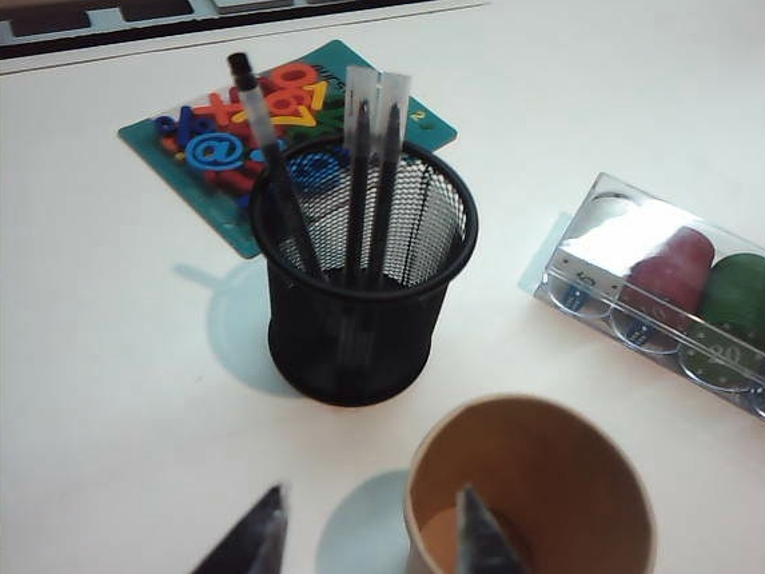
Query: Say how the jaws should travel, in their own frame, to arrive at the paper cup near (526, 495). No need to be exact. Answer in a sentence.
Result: The fingertips will meet the paper cup near (526, 495) after a gripper-frame move of 2 in right, 5 in down and 4 in forward.
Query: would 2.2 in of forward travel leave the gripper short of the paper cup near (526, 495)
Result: Yes
